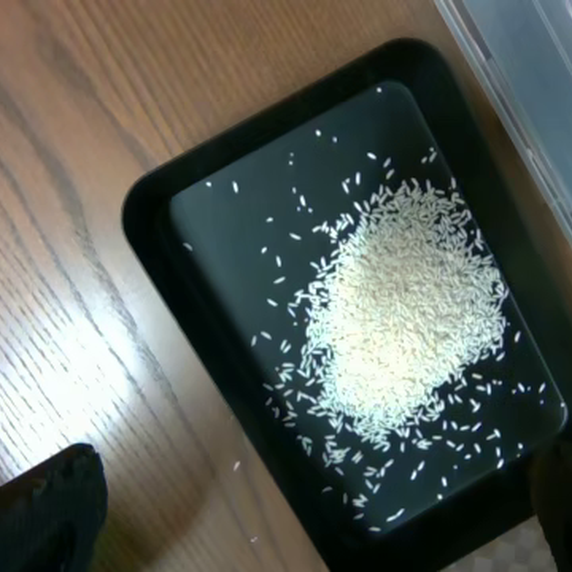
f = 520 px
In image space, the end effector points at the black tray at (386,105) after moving up.
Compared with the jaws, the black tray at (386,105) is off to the right.
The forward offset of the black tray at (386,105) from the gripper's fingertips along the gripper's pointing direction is 24.5 cm.
